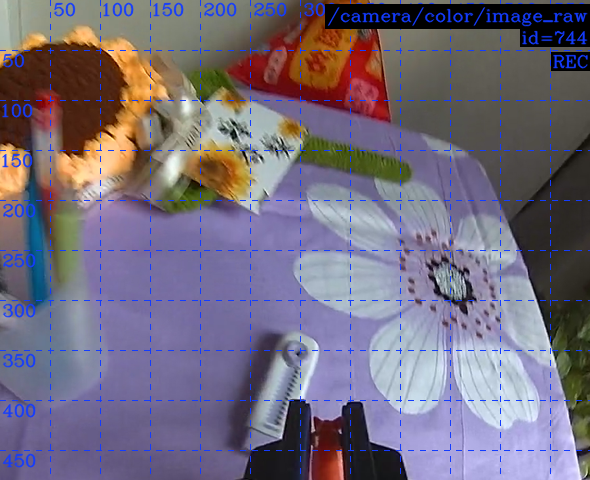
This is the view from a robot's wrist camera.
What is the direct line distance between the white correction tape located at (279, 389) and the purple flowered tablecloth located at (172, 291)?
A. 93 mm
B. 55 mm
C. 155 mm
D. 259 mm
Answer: A.
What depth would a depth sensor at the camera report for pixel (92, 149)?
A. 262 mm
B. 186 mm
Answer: A.
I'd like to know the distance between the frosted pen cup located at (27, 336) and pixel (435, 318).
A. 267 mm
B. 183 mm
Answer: A.
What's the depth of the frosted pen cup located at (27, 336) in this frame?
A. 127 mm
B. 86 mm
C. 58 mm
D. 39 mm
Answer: A.
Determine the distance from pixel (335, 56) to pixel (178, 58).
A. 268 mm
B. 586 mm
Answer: A.
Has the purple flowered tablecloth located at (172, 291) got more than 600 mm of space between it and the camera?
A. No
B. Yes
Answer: A.
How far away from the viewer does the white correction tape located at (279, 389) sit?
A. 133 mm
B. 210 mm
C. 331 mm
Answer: B.
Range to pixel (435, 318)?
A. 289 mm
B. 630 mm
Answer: A.
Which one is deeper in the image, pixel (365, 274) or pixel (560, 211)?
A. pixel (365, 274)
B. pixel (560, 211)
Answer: B.
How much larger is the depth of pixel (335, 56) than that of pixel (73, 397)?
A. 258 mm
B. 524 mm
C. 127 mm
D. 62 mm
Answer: A.
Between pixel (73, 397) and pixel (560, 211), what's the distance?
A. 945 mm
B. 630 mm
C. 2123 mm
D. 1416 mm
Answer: A.
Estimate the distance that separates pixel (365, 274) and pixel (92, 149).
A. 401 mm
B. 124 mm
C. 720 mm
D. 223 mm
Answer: D.
